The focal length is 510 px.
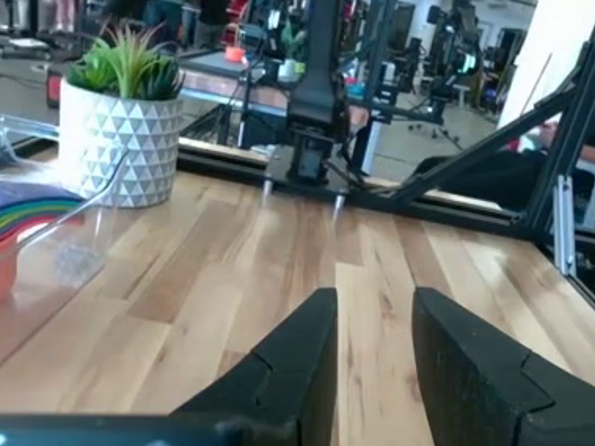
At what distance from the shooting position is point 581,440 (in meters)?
0.05

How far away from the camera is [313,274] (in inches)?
21.07

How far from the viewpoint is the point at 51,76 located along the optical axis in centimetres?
406.1

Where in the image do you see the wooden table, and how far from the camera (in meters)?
(440, 258), 0.637 meters

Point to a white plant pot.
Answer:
[127, 145]

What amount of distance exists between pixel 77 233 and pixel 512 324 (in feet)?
1.48

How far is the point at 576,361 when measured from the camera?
0.46 metres

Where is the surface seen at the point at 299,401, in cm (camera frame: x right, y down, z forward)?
(0.0, 2.1, 6.1)

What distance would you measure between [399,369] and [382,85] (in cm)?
200.9

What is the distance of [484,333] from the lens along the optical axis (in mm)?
81

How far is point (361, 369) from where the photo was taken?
396 millimetres

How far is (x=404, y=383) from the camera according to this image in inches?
15.28

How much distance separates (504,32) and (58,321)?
4.80m

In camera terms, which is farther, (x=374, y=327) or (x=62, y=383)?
(x=374, y=327)

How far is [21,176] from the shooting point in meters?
0.62

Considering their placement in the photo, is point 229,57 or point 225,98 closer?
point 225,98

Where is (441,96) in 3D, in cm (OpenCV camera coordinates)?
(51.9, -45.3, 178.8)

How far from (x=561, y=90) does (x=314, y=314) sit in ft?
2.41

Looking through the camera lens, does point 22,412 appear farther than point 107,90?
No
